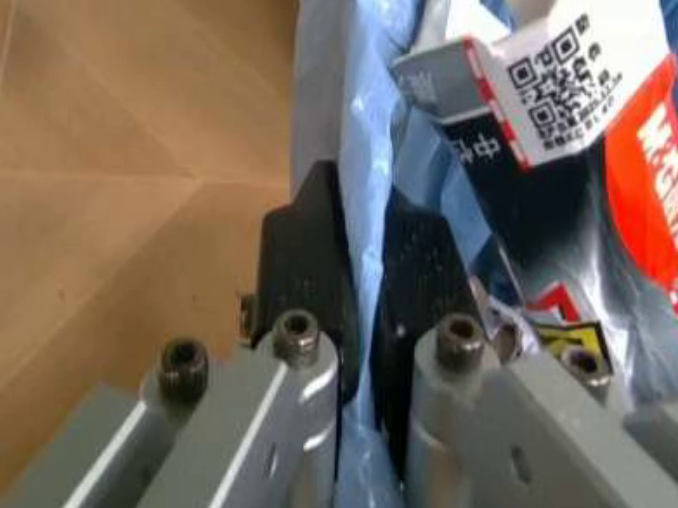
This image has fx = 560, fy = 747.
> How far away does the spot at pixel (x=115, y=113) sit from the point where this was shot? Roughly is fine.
22 in or so.
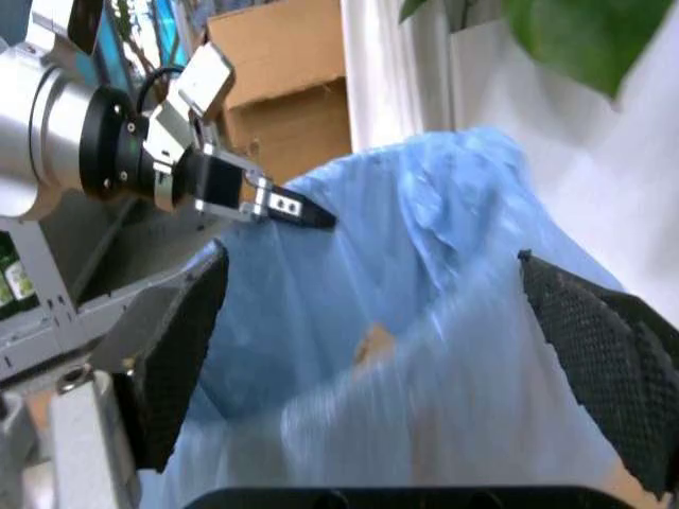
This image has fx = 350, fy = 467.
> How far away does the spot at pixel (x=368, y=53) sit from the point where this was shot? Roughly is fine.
30 in or so.
